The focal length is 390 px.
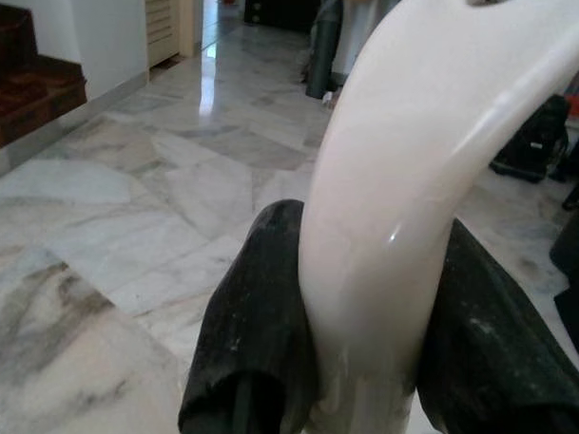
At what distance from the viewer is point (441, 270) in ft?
0.19

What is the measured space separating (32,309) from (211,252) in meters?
0.45

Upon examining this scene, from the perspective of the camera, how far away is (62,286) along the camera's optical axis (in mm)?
956

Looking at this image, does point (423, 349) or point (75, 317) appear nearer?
point (423, 349)

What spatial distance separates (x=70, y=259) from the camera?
102.8cm

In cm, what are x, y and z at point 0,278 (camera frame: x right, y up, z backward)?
(-70.9, -15.2, -94.6)

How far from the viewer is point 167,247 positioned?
112.3cm

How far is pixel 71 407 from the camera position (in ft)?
2.46

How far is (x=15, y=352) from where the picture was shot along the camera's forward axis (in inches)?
32.12

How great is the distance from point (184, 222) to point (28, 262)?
0.42 m

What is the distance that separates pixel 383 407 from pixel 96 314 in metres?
0.98

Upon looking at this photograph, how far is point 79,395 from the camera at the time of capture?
77.0cm

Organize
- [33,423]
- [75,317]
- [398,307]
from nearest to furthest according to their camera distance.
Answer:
[398,307] → [33,423] → [75,317]

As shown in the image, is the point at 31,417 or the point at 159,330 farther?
the point at 159,330

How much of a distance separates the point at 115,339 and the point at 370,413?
3.052 feet

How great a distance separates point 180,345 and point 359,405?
89.7cm

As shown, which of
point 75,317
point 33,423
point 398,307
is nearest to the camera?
point 398,307

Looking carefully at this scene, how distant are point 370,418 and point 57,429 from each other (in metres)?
0.86

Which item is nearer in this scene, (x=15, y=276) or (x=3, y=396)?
(x=3, y=396)

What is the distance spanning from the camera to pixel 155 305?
95.7 cm

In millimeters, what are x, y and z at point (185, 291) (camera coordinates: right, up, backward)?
(-270, -193, -1007)

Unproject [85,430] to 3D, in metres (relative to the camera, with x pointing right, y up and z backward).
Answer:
(-0.382, -0.400, -0.725)

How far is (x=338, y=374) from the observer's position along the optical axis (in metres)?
0.06
